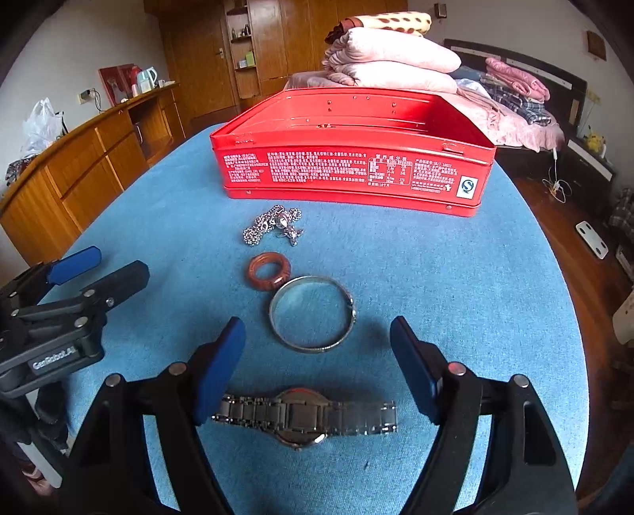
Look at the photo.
<question>Which is further into the scene, the red tin box at (356,170) or the metal watch at (305,412)?</question>
<answer>The red tin box</answer>
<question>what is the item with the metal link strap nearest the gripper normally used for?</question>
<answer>telling the time</answer>
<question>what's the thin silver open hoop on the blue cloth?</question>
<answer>a bangle bracelet</answer>
<question>Camera distance of the blue table at (455,285)?</question>
<answer>About 14.1cm</answer>
<question>Estimate the real-world distance between the metal watch at (305,412) and the blue table at (455,285).</question>
<answer>About 11.9cm</answer>
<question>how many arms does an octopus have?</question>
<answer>eight</answer>
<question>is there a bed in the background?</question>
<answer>yes, on the right</answer>
